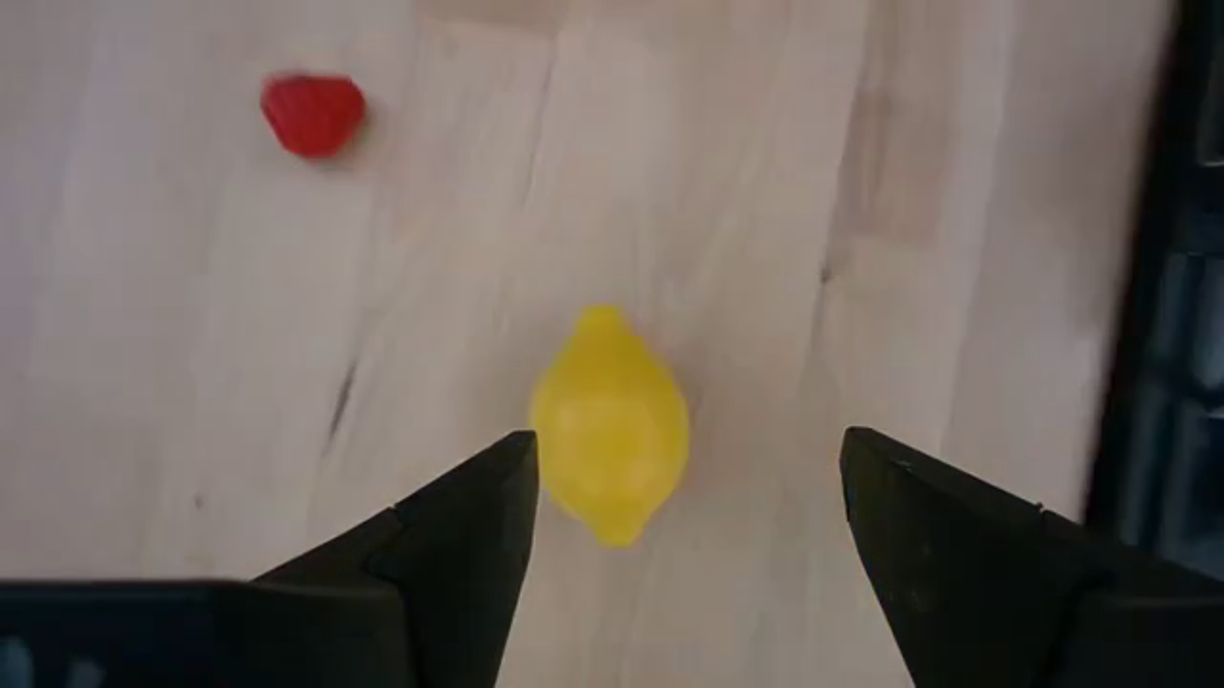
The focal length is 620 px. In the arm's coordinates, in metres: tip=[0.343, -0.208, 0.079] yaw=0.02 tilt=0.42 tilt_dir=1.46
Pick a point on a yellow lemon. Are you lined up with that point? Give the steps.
Yellow lemon: pixel (611, 429)
Where the gripper would land: (650, 441)
Gap right in the picture ~ -0.010 m
Gap up in the picture ~ 0.003 m
Picture right, in the arm's axes = (cos(yaw), sin(yaw)) = (cos(0.02), sin(0.02)) = (1.000, 0.020)
Picture up, in the arm's axes = (-sin(yaw), cos(yaw)) = (-0.020, 1.000)
Move = gap right * picture right + gap up * picture up = -0.010 * (1.000, 0.020) + 0.003 * (-0.020, 1.000) = (-0.010, 0.003) m
New position = tip + move = (0.343, -0.208) + (-0.010, 0.003) = (0.333, -0.205) m
Length of the move = sqrt((-0.010)**2 + 0.003**2) = 0.010 m
Lined up (within 0.02 m)? 0.010 < 0.02, so yes
